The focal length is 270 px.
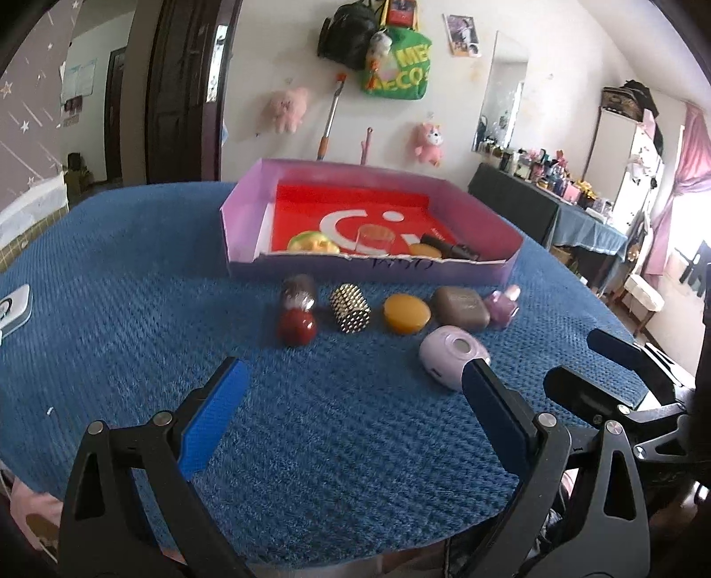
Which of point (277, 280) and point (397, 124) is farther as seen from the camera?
point (397, 124)

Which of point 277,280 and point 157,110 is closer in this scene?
point 277,280

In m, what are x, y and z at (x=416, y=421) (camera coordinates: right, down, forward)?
(0.039, 0.084, 0.150)

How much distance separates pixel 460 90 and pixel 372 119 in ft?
1.870

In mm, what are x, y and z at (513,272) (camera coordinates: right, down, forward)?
(225, -16, 339)

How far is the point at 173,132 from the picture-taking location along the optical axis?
0.701 m

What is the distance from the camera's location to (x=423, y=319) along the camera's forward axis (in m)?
0.209

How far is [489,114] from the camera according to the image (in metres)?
1.287

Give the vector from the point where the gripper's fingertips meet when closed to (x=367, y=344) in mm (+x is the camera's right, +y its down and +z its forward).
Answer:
(11, 10, 68)

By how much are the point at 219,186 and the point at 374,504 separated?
510 mm

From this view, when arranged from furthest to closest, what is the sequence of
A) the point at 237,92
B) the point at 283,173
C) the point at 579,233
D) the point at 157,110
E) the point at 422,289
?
the point at 579,233, the point at 237,92, the point at 157,110, the point at 283,173, the point at 422,289

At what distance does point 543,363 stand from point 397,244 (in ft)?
0.735

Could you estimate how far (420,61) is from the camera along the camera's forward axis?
3.077 ft

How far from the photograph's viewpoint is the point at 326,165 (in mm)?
389

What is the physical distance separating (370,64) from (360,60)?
0.185 ft

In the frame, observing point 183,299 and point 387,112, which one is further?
point 387,112

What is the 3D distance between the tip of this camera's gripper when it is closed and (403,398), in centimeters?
6.1

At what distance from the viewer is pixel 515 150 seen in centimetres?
143.6

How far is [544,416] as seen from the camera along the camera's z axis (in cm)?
6.4

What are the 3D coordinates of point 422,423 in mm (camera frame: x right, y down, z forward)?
(43, 86, 150)

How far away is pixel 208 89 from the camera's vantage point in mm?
523

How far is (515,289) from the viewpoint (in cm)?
27.1

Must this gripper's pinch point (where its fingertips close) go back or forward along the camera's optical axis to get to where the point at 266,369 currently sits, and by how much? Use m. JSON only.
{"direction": "forward", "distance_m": 0.035}

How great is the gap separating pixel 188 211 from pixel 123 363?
0.269 m

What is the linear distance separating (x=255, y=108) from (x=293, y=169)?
1.041 meters

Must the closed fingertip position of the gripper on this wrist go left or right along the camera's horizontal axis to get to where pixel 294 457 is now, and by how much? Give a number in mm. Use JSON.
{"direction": "left", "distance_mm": 31}

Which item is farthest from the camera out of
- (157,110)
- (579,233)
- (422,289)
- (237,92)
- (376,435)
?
(579,233)
